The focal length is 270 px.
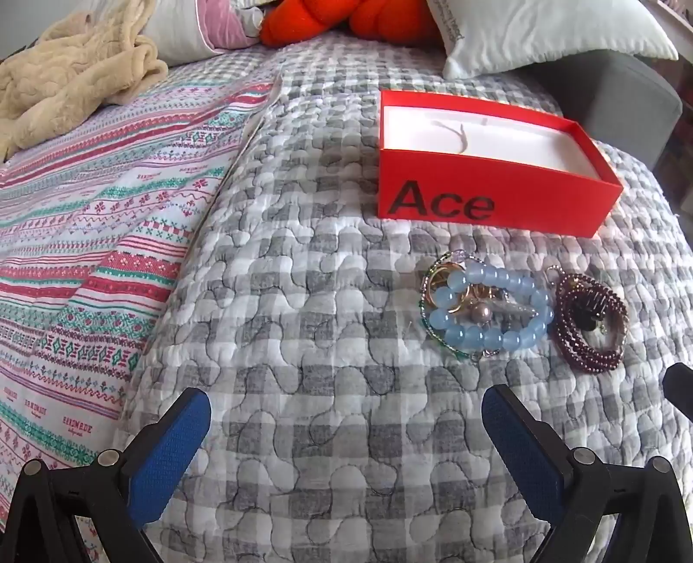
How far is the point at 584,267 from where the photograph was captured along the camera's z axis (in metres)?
0.191

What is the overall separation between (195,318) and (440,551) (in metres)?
0.192

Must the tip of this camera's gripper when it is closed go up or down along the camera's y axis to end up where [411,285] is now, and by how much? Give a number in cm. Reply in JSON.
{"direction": "up", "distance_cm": 3.8}

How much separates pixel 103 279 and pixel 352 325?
0.856 ft

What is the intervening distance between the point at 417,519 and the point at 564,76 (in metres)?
0.584

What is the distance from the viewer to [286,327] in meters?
0.175

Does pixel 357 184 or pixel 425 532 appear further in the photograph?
pixel 357 184

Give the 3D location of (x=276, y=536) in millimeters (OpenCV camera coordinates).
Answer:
(-34, 114, 114)

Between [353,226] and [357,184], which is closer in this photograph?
[353,226]

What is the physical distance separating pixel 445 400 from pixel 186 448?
121mm

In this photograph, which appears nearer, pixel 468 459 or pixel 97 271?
pixel 468 459

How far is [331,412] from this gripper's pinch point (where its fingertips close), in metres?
0.031

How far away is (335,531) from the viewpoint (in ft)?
0.381

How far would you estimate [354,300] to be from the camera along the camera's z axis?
0.184 m

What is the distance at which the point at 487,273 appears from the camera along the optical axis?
17.0 cm

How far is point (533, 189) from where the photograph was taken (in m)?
0.178

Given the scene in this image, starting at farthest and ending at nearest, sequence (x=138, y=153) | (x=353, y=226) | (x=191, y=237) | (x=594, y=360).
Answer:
1. (x=138, y=153)
2. (x=191, y=237)
3. (x=353, y=226)
4. (x=594, y=360)

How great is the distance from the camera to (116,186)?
342mm

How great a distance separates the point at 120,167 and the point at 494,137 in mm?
509

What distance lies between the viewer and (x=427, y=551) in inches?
4.27

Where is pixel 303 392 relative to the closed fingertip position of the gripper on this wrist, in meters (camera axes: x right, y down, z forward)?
(-0.022, 0.016, 0.024)

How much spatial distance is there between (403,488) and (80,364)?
288 mm

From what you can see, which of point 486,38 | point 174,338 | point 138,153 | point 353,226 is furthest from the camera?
point 138,153

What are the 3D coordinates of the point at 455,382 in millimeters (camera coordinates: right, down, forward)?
(56, 48, 156)

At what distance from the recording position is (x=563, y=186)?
17.0cm

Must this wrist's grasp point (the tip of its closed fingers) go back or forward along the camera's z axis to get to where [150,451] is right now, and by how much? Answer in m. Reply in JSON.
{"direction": "back", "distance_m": 0.065}

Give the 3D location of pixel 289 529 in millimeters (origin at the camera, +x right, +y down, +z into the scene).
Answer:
(-27, 111, 117)
